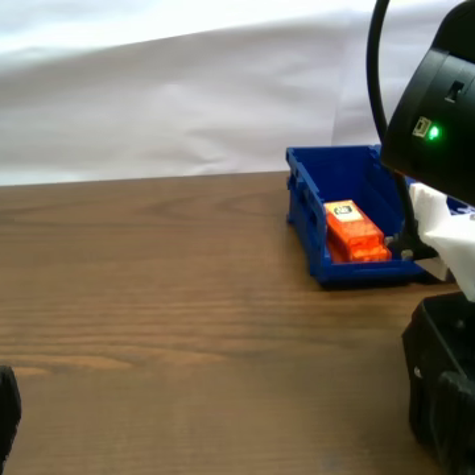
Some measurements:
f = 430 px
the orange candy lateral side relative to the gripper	Right
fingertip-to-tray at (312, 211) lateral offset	6.9 cm to the right
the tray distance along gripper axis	30.2 cm
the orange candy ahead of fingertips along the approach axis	29.5 cm
